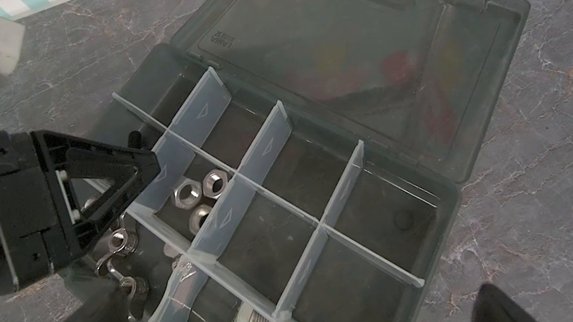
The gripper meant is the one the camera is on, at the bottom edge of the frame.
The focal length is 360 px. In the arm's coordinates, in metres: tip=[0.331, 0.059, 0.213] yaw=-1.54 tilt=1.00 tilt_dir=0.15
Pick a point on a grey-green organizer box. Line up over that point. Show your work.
Grey-green organizer box: pixel (325, 84)
Spot straight below the gripper: (348, 320)
Error right in the picture ≈ -0.007 m
Error up in the picture ≈ 0.191 m
Picture right, in the arm's axes = (cos(yaw), sin(yaw)) = (cos(-1.54), sin(-1.54)) = (0.031, -1.000)
Picture up, in the arm's axes = (-sin(yaw), cos(yaw)) = (1.000, 0.031)
Move = error right · picture right + error up · picture up = -0.007 · (0.031, -1.000) + 0.191 · (1.000, 0.031) = (0.191, 0.013) m
New position = tip + move = (0.331, 0.059) + (0.191, 0.013) = (0.522, 0.072) m
Length of the move = √(0.191² + 0.013²) = 0.191 m
Lined up already (within 0.02 m)? 0.191 ≥ 0.02, so no
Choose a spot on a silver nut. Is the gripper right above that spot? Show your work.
Silver nut: pixel (189, 188)
Spot straight below the gripper: (348, 320)
Error right in the picture ≈ -0.136 m
Error up in the picture ≈ 0.100 m
Picture right, in the arm's axes = (cos(yaw), sin(yaw)) = (cos(-1.54), sin(-1.54)) = (0.031, -1.000)
Picture up, in the arm's axes = (-sin(yaw), cos(yaw)) = (1.000, 0.031)
Move = error right · picture right + error up · picture up = -0.136 · (0.031, -1.000) + 0.100 · (1.000, 0.031) = (0.096, 0.139) m
New position = tip + move = (0.331, 0.059) + (0.096, 0.139) = (0.427, 0.198) m
Length of the move = √(0.096² + 0.139²) = 0.169 m
Lined up (within 0.02 m)? 0.169 ≥ 0.02, so no
